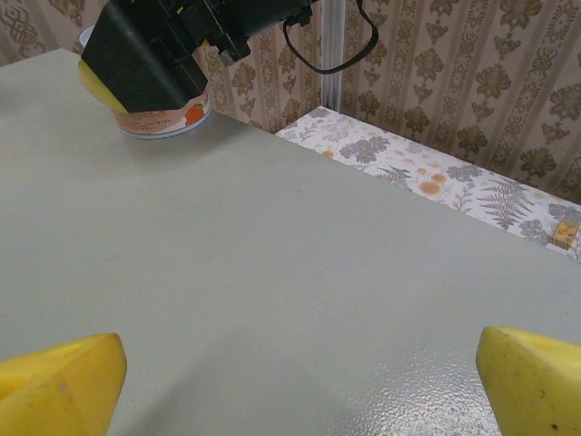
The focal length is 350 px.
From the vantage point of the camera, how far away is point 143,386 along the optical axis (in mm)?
135

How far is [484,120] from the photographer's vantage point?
76.7 centimetres

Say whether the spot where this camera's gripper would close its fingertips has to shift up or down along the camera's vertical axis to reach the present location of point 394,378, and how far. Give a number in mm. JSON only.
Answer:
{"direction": "down", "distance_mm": 26}

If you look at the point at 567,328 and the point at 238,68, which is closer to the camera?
the point at 567,328

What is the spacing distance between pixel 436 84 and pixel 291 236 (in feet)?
2.495

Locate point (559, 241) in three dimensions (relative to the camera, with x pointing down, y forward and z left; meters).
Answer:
(0.040, 0.613, -0.466)

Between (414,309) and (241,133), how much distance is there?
6.74 inches

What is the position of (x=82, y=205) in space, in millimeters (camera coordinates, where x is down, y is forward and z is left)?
(-8, 210, 127)

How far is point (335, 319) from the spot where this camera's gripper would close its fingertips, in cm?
6.0

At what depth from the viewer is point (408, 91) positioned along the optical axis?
2.795 ft

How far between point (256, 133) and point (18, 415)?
8.60 inches

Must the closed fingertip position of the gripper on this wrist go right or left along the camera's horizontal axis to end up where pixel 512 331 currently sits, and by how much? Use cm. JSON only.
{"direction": "right", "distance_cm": 5.1}

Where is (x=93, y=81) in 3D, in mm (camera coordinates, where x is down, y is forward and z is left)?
(-81, 208, 119)

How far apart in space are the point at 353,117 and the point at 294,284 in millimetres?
927

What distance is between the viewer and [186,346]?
14.5 centimetres

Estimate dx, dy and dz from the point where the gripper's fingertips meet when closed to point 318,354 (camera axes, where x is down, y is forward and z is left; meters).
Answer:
(0.020, 0.047, -0.008)

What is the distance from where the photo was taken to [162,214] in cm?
20.2

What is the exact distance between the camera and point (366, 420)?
12.3cm

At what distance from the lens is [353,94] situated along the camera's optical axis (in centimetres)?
97.3

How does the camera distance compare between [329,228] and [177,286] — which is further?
[329,228]

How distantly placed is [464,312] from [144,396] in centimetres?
13.3

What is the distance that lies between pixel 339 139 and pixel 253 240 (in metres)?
0.728

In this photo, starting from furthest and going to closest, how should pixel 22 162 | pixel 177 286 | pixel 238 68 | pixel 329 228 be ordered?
pixel 238 68, pixel 22 162, pixel 329 228, pixel 177 286

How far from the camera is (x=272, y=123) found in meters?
0.903

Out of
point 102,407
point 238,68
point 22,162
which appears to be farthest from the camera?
point 238,68

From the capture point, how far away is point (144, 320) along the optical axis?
0.155 metres

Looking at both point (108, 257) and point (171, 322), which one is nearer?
point (171, 322)
